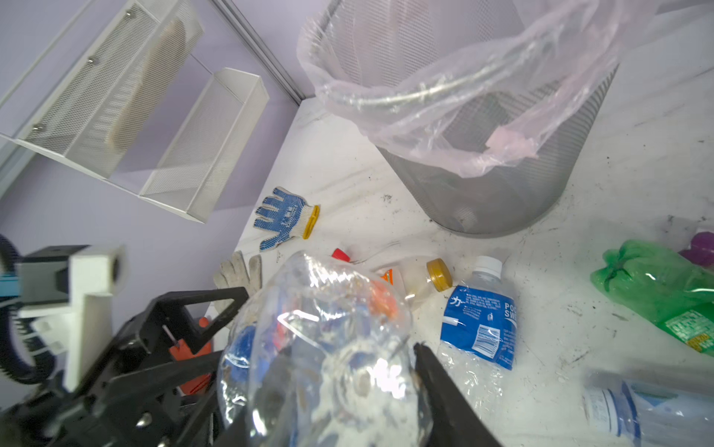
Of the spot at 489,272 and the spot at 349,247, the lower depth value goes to the spot at 489,272.
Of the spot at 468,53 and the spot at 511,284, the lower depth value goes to the spot at 468,53.
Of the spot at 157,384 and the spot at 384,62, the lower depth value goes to the spot at 157,384.
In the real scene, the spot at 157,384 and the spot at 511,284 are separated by 36.9 centimeters, point to point.
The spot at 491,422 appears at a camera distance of 28.2 centimeters.
